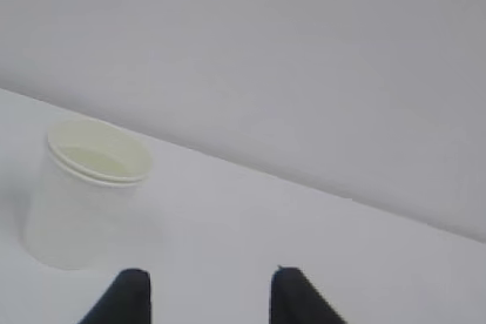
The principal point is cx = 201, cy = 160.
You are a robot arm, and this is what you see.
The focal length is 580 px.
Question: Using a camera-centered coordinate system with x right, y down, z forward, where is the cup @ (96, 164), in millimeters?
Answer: (-72, 3, 394)

